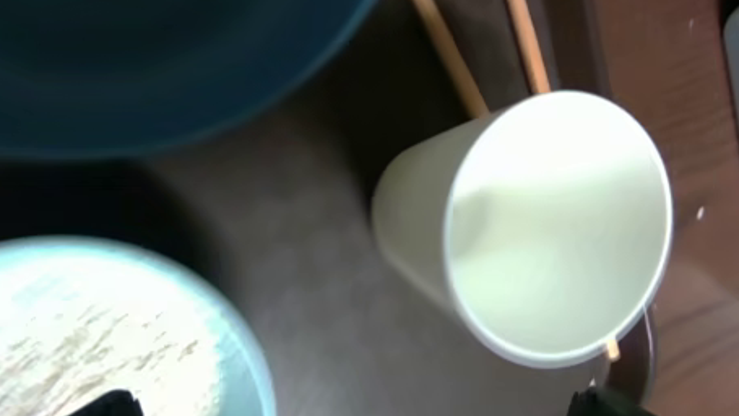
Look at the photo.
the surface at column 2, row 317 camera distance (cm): 17
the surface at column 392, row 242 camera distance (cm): 19
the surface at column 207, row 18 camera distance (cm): 19
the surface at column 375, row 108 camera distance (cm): 22
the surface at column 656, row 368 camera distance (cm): 28
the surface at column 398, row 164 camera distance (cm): 20
